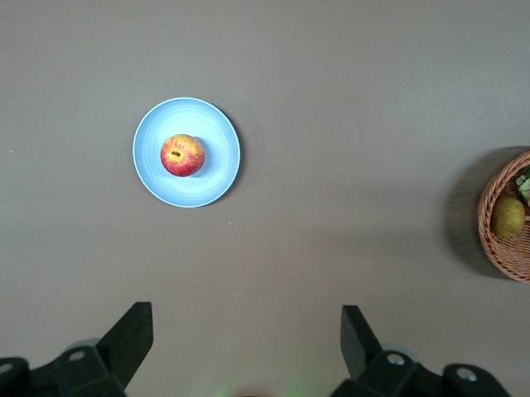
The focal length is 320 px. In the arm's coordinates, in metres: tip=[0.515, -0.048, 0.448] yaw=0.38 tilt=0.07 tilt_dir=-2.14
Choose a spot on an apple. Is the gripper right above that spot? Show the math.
Apple: pixel (183, 150)
Where the gripper would land: (276, 204)
Offset right in the image ≈ -0.152 m
Offset up in the image ≈ 0.102 m
Image right, in the arm's axes = (cos(yaw), sin(yaw)) = (cos(0.38), sin(0.38)) = (0.929, 0.371)
Image up, in the arm's axes = (-sin(yaw), cos(yaw)) = (-0.371, 0.929)
Move = offset right × image right + offset up × image up = -0.152 × (0.929, 0.371) + 0.102 × (-0.371, 0.929) = (-0.179, 0.038) m
Target = tip + move = (0.515, -0.048) + (-0.179, 0.038) = (0.336, -0.010) m
Distance to move = √((-0.179)² + 0.038²) = 0.183 m
Lined up (within 0.02 m)? 0.183 ≥ 0.02, so no
